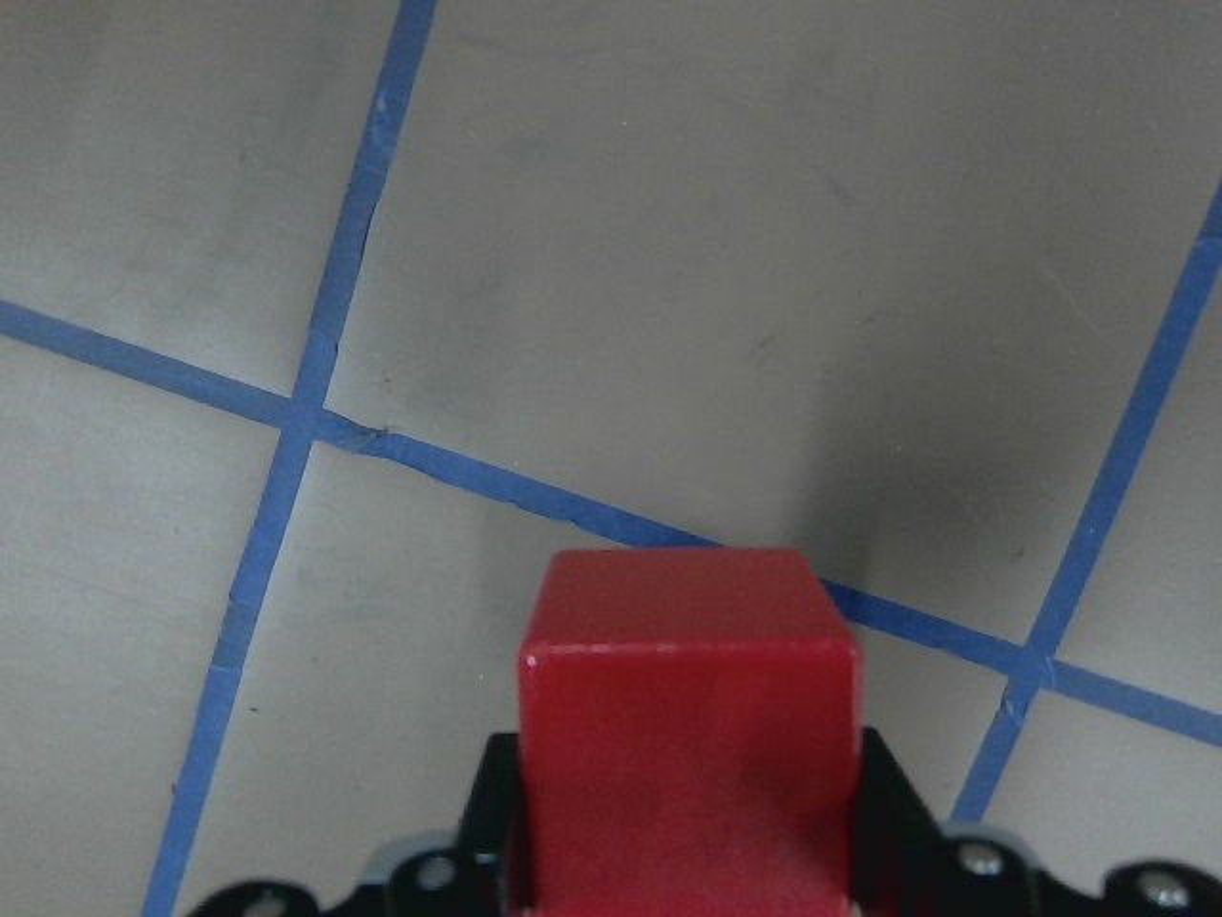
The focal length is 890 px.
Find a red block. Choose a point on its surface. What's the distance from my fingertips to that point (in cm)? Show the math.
Where the fingertips would meet: at (680, 778), depth ≈ 16.0 cm
Red block: at (690, 673), depth ≈ 12.8 cm
Forward = object depth - fingertip depth = 12.8 - 16.0 = -3.2 cm
Right of the fingertips ≈ -0.1 cm
Down from the fingertips ≈ -2.7 cm
Straight-line distance = sqrt(forward^2 + right^2 + down^2) = sqrt((-3.2)^2 + (-0.1)^2 + (-2.7)^2) = 4.2 cm
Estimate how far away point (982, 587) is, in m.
0.271
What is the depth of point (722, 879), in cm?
13.3
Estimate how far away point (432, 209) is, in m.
0.257
